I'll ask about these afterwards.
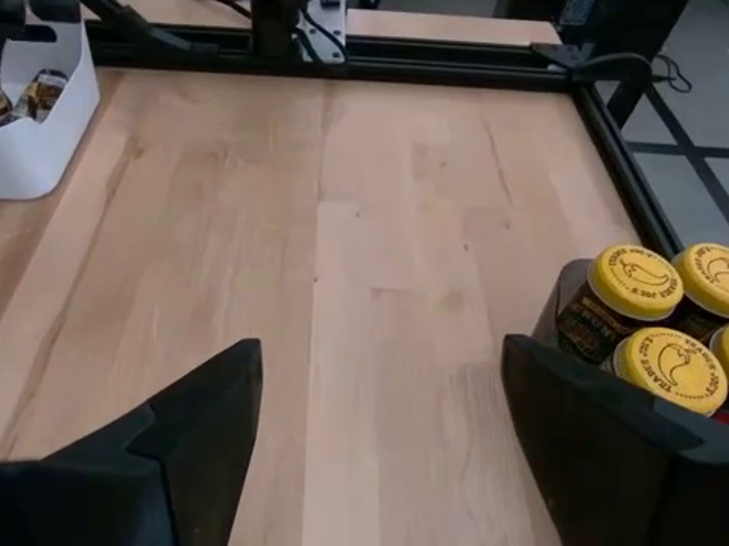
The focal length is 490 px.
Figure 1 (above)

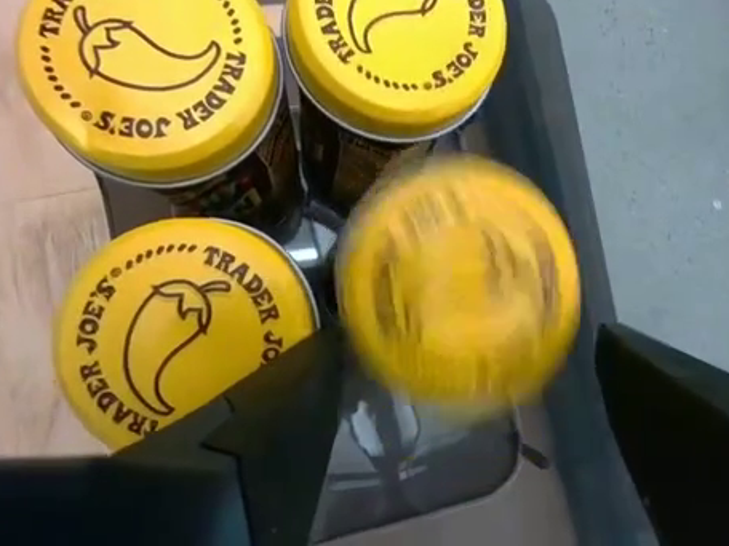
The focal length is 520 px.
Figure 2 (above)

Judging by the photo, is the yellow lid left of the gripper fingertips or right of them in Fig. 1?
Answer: right
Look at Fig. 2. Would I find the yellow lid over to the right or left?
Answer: left
